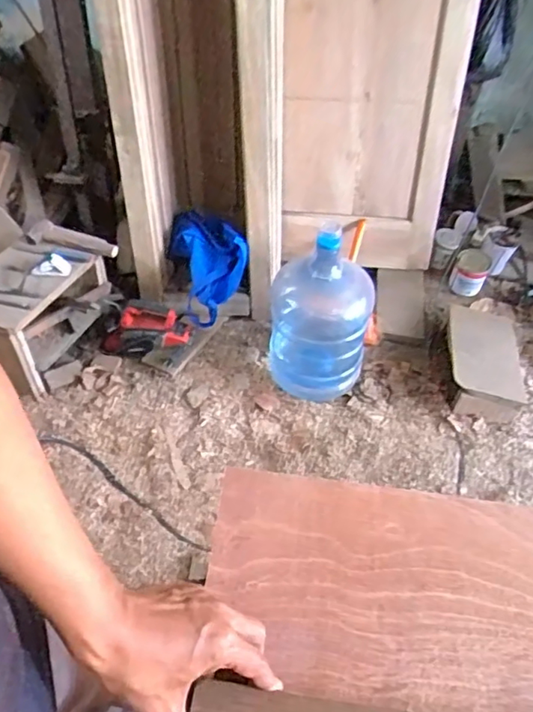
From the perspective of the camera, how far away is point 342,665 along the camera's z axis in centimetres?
47.9

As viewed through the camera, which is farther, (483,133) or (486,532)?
(483,133)

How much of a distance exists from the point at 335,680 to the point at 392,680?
4.8cm

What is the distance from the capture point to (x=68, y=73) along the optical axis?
6.225 ft

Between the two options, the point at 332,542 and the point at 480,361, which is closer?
the point at 332,542

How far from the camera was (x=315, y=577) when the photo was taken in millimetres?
526

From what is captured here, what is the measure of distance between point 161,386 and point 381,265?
81.2 cm

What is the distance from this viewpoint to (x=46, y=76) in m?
1.913

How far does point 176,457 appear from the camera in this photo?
1542 mm

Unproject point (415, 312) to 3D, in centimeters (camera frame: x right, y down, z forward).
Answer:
(47.8, -14.1, 182.0)

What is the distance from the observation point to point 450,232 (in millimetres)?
1853

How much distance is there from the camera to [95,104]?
76.04 inches

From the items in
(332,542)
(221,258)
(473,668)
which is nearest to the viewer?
(473,668)

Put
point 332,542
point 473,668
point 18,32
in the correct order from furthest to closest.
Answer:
point 18,32 > point 332,542 > point 473,668

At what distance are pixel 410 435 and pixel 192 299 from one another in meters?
0.754

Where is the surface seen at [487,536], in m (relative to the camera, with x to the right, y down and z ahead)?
(0.220, 0.179, 0.562)

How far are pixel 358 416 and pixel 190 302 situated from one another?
61.3 centimetres

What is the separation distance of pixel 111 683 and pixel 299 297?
3.993ft

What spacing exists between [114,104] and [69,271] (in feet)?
1.552

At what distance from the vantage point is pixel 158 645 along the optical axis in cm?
39.5

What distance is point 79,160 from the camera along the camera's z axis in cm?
199.4

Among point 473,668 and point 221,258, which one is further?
point 221,258

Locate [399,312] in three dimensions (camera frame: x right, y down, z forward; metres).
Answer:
(0.426, -0.140, 1.811)
